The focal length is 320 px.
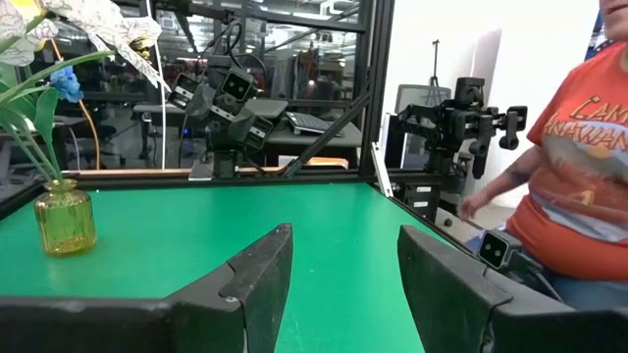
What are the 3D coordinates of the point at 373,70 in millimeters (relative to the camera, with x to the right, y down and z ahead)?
(143, -277, 800)

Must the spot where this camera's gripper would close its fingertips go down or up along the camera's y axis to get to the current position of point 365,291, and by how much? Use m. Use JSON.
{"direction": "down", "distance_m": 0.130}

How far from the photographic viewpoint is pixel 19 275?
0.40 metres

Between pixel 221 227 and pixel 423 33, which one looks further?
pixel 423 33

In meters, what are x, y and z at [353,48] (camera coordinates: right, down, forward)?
(0.418, -1.487, 3.586)

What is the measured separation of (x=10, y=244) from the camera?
1.521ft

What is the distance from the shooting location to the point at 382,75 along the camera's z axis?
2.641 feet

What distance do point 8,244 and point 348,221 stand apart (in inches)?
21.38

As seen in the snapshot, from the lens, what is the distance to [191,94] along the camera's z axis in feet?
1.82

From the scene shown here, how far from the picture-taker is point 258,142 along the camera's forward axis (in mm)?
611

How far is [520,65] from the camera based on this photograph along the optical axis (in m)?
2.73

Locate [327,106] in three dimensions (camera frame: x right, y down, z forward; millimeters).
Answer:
(118, -830, 3598)

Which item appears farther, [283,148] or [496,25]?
[496,25]

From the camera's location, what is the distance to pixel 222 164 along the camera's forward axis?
75.6 cm

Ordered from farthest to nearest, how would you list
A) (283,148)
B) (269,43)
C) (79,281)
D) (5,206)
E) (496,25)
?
(269,43), (496,25), (283,148), (5,206), (79,281)

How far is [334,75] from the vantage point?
3.63 m

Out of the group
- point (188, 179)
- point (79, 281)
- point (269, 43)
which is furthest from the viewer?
point (269, 43)

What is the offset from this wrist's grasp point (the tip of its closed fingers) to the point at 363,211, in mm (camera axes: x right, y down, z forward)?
(90, 49, 573)

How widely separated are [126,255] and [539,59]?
3199mm

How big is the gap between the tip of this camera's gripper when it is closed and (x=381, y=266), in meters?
0.40

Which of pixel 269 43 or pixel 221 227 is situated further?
pixel 269 43

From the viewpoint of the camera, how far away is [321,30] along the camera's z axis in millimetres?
3482

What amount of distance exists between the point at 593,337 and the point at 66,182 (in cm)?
56.8

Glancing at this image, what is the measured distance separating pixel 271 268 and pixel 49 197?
1.690 ft

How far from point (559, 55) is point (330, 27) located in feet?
7.05

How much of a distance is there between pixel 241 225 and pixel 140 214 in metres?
0.19

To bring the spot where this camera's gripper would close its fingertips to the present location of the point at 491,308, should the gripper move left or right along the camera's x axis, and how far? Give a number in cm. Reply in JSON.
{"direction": "right", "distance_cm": 2.1}
